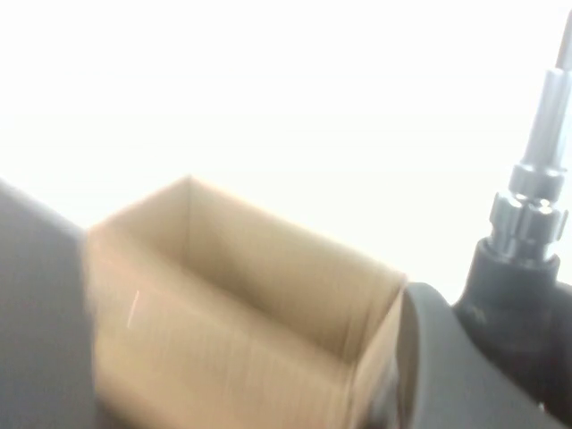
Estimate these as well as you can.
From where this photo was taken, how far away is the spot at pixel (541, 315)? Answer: It's 3.9 inches away.
